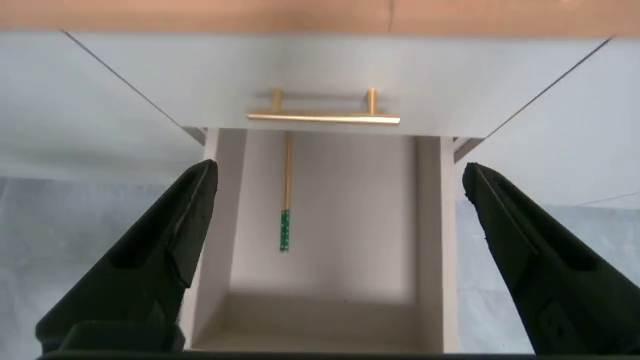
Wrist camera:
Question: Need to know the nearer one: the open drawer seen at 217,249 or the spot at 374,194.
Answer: The open drawer seen at 217,249 is the nearer one.

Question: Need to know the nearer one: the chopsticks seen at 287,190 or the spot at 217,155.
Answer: The spot at 217,155 is the nearer one.

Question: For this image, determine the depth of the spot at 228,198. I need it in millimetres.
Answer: 507 mm or so.

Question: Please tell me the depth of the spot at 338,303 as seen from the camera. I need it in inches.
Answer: 21.2 in, roughly.

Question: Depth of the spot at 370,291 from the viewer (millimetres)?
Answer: Its depth is about 537 mm.

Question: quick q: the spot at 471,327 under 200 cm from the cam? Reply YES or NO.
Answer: YES

